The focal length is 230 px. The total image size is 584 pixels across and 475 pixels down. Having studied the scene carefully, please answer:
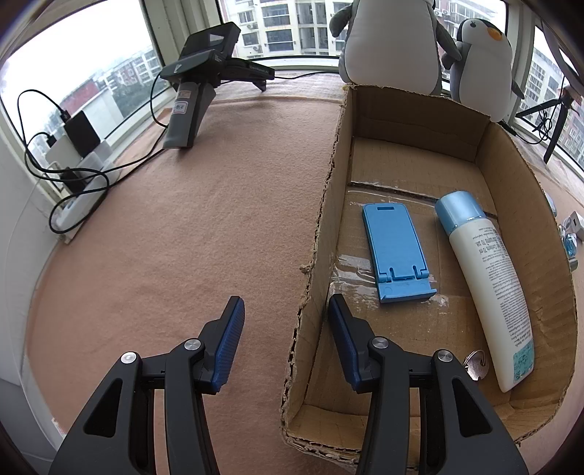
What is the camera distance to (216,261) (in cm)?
15.7

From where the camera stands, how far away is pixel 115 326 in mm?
136

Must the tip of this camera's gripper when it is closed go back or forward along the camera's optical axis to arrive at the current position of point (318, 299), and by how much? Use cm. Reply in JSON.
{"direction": "back", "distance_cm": 3.6}

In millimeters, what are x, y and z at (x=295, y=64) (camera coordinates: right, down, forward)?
(15, -383, 373)

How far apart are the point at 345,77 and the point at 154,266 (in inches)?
15.39

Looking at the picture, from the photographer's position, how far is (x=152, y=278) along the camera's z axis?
15.6cm

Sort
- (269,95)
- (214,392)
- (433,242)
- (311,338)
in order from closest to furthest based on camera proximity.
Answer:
(214,392), (311,338), (433,242), (269,95)

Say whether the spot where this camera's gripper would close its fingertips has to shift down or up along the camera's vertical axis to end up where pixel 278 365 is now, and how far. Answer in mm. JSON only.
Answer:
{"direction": "down", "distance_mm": 36}

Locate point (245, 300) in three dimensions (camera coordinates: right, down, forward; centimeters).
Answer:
(-2.8, 3.8, 14.0)

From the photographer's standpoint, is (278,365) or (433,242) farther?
(433,242)

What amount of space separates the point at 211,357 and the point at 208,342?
10mm

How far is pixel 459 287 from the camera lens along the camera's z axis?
11.9cm

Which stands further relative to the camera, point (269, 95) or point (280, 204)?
point (269, 95)

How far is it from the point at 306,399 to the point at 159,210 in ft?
0.67

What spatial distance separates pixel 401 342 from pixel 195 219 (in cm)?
18.1

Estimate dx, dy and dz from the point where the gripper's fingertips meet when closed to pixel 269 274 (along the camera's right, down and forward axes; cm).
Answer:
(-1.2, -1.4, 1.8)

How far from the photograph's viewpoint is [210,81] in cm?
24.4

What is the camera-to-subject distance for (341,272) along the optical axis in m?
0.14

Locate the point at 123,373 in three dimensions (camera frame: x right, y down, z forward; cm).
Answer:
(-6.0, 4.7, 5.4)

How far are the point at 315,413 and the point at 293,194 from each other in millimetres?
157

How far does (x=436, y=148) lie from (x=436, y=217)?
99mm

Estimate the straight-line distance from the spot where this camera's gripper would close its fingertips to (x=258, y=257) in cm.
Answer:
4.0

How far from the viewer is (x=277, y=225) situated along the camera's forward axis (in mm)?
168

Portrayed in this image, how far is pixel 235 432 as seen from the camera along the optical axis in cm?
9.5

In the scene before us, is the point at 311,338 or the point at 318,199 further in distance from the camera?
the point at 318,199

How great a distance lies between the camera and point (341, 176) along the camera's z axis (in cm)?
14.2

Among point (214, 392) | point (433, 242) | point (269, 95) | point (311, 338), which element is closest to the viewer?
point (214, 392)
